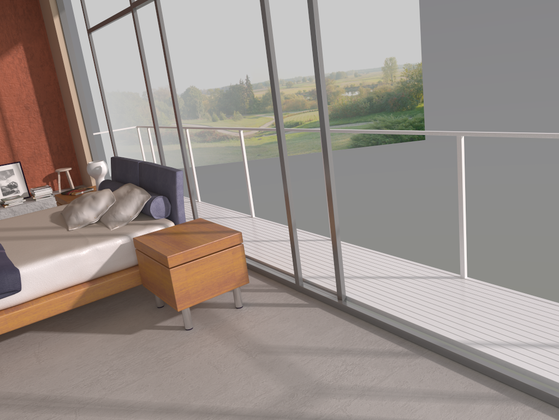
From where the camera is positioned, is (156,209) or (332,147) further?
(332,147)

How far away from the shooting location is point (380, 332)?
2.95m

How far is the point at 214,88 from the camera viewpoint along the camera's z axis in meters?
23.5

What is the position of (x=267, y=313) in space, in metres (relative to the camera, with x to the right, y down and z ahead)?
(-0.08, 0.72, 3.37)

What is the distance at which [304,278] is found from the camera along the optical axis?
12.1ft

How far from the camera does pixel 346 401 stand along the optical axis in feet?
7.81

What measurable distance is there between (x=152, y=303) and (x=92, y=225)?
2.87 feet

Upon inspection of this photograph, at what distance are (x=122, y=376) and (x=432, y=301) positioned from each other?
1946 mm

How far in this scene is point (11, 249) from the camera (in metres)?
3.66

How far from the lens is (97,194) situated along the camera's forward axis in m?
4.23

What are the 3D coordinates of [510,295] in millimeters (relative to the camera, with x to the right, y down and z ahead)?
(1446, 534, 3028)

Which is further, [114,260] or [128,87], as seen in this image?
[128,87]

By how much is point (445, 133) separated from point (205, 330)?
6.72 ft

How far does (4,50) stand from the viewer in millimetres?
6958

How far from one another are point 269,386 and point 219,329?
76 cm

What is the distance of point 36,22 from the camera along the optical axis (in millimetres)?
7145

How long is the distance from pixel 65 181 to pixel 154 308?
4865mm

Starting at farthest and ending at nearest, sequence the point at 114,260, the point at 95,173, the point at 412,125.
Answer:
the point at 412,125 → the point at 95,173 → the point at 114,260

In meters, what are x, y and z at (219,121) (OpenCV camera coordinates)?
(-2.95, -4.35, 23.90)

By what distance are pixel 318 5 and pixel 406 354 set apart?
2202cm

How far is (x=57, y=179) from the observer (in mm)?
7626

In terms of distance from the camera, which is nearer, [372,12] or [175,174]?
[175,174]

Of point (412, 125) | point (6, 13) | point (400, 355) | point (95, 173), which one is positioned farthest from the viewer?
point (412, 125)
